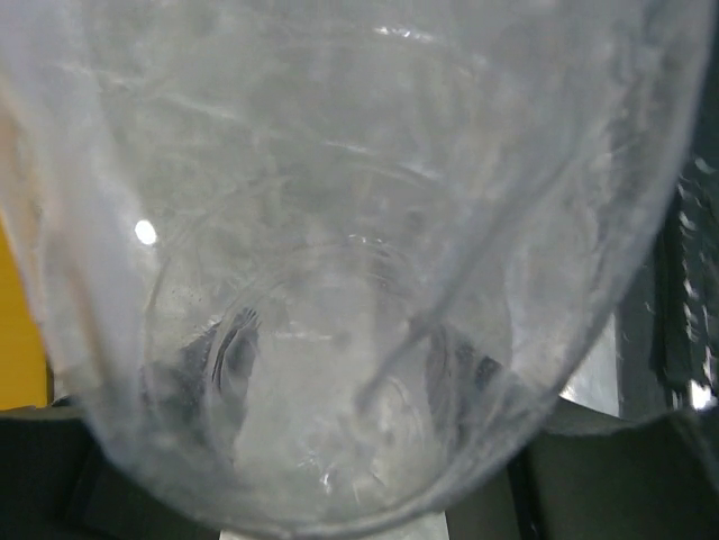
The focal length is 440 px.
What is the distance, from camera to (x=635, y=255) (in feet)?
0.83

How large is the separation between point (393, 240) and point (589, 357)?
0.438ft

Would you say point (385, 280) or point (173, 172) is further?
point (173, 172)

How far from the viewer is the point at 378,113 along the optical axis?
0.28 meters

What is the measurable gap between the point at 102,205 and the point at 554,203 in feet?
1.02

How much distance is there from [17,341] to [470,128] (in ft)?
1.08

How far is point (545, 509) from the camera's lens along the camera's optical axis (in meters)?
0.06

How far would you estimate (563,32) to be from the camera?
262mm

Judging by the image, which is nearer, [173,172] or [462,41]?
[462,41]

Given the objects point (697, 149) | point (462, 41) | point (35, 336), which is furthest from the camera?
point (35, 336)

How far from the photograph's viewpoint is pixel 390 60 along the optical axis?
0.28m

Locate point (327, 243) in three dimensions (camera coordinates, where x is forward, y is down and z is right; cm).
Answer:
(28.3, -1.9, -2.0)

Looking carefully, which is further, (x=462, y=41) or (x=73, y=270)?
(x=73, y=270)

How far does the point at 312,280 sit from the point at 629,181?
199 millimetres

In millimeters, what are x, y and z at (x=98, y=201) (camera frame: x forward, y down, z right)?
(318, -52, -190)

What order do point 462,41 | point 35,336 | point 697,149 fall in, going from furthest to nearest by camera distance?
point 35,336
point 462,41
point 697,149

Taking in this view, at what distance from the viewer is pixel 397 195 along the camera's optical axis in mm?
280

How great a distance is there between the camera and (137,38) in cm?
32.6

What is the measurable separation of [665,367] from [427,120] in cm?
20.1

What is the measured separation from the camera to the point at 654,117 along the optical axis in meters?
0.26

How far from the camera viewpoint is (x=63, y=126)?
1.090 feet

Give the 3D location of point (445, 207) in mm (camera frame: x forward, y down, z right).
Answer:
(272, -40, 54)

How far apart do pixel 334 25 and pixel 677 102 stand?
21.6 cm
